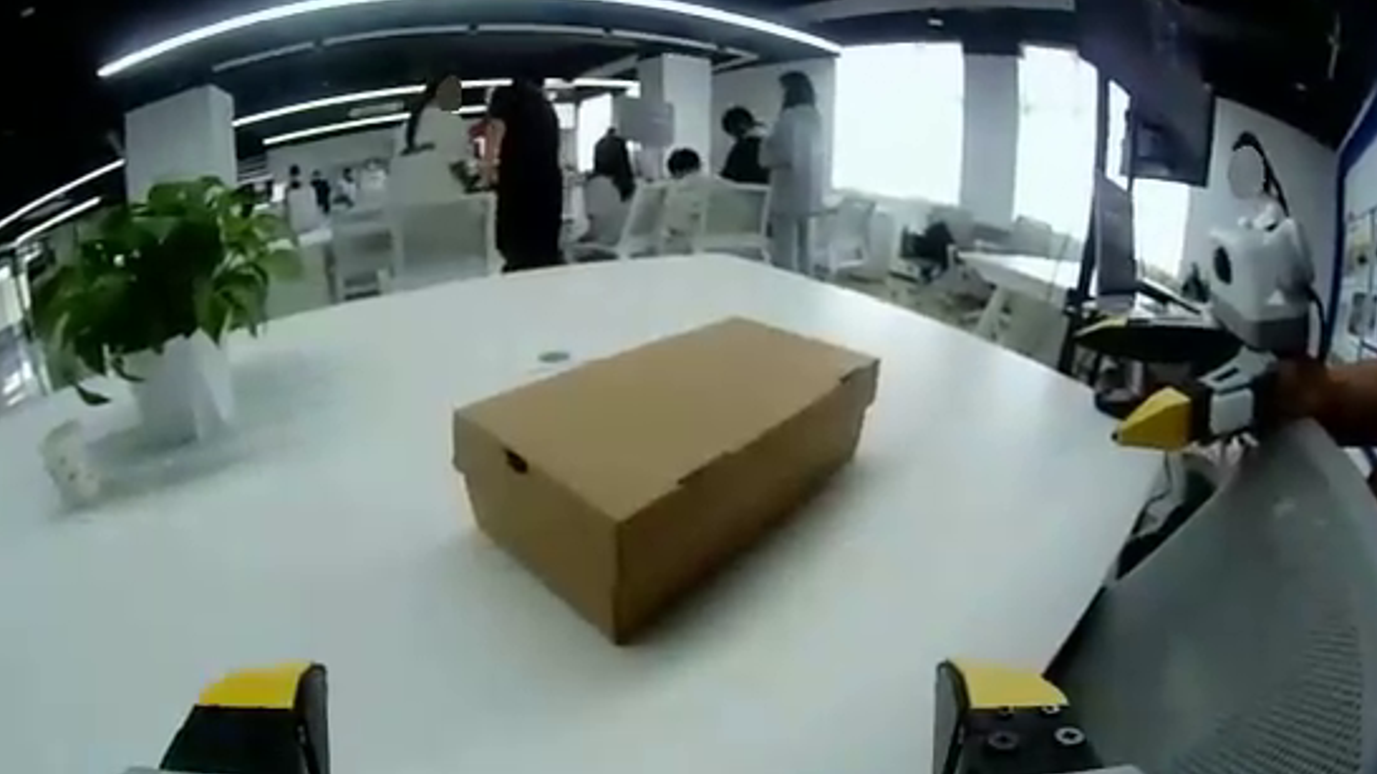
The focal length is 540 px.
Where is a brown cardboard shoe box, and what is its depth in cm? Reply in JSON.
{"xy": [667, 462], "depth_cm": 27.7}
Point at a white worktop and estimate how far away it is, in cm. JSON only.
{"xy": [402, 689], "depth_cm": 24.6}
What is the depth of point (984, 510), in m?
0.368
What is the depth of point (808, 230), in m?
2.920
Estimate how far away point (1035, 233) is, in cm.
320.9
